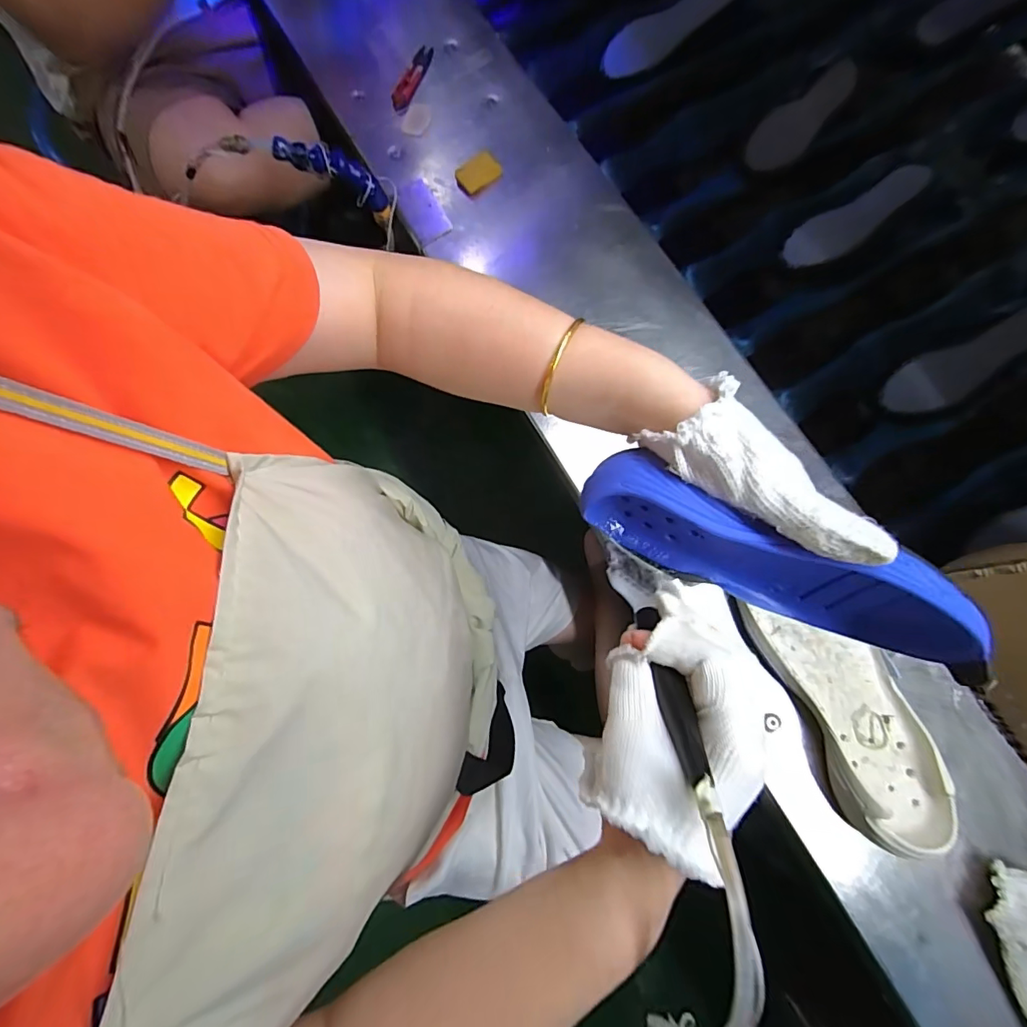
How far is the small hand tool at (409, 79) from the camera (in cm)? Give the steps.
Edge pixels: (429, 46), (394, 111)
Physical span across the line of sight ≈ 9.6 cm
Span in pixels = √((429 − 394)² + (111 − 46)²) = 74 px
Focal length ≈ 480 px
Depth = focal length × physical span / span in pixels = 480 × 9.6 / 74 = 62.3 cm
